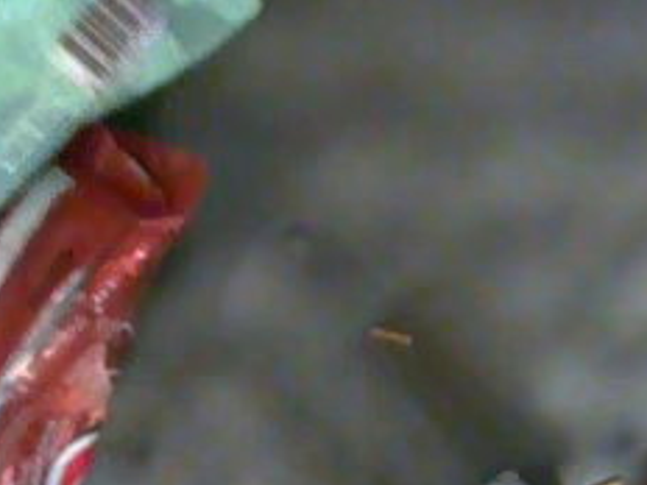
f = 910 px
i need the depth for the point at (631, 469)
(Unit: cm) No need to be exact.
22 centimeters.
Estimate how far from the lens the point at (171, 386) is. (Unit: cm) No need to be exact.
22 centimeters.
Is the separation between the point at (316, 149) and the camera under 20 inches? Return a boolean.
True
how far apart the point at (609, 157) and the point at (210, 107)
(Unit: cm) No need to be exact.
9 centimeters.
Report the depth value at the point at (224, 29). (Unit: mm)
204 millimeters.
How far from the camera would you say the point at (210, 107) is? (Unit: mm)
211 millimeters.
